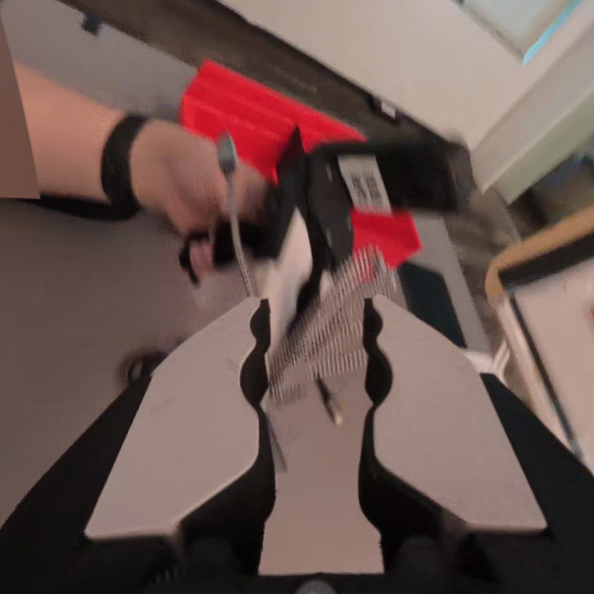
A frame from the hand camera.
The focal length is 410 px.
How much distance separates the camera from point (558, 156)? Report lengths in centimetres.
About 319.8cm.
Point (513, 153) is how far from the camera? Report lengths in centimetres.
It's 316.8cm away.
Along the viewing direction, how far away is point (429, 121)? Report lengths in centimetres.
I'd estimate 326.9cm.
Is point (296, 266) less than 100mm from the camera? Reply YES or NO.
NO
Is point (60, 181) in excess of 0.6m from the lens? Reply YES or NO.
NO
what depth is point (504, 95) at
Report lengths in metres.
Point (504, 95) sits about 3.158m away.
